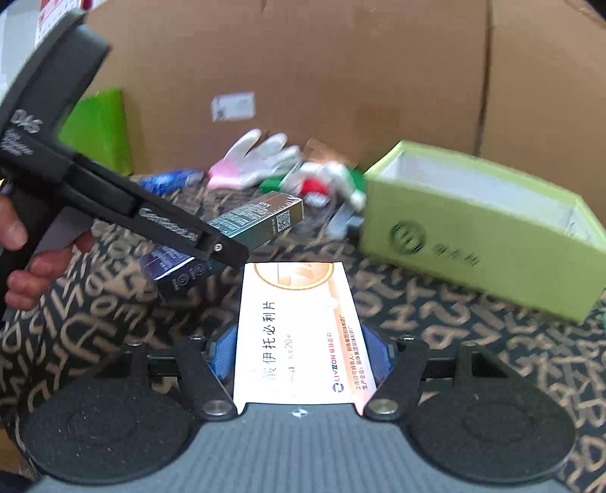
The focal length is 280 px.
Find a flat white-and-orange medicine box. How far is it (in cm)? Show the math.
Location: (299, 330)
Edge pixels: (237, 337), (363, 338)
Size in pixels = √((363 − 237)² + (338 − 337)²) = 126 px
Physical size ≈ 4.7 cm
Distance = focal length × physical size ÷ size in pixels = 280 × 4.7 ÷ 126 = 10.4 cm
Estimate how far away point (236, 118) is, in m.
0.410
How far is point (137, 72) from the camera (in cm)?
40.2
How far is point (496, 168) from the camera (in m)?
0.267
